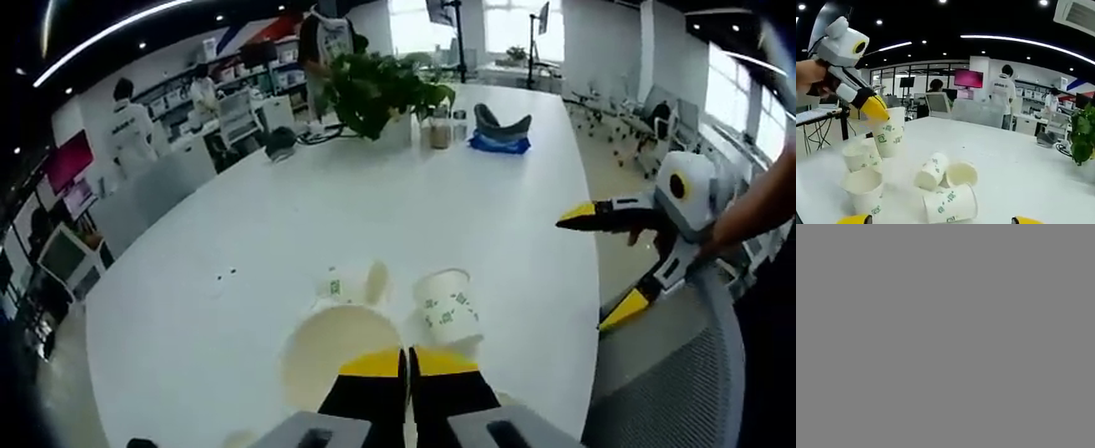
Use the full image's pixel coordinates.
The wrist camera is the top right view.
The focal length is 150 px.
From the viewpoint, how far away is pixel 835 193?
24.4 centimetres

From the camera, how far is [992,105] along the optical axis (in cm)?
122.6

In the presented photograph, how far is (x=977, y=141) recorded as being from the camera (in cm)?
74.0

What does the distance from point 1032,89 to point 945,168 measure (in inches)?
194.72

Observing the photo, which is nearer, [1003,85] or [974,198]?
[974,198]

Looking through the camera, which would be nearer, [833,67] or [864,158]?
[833,67]

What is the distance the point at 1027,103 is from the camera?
434.2 centimetres

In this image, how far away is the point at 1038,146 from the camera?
0.77 metres

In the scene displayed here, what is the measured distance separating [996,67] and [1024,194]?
4.99m

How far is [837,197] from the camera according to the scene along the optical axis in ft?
0.76

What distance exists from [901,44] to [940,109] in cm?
315.9

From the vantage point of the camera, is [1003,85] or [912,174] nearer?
[912,174]

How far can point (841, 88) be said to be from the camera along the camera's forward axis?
0.19 metres

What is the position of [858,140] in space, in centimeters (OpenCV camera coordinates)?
(-40.7, 11.5, 61.5)

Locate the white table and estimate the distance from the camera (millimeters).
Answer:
(1032, 176), 411 millimeters

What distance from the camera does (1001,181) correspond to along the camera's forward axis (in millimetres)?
378

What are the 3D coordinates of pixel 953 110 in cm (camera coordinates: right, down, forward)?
(6.5, -1.6, 132.0)

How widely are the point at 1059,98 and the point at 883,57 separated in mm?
6368
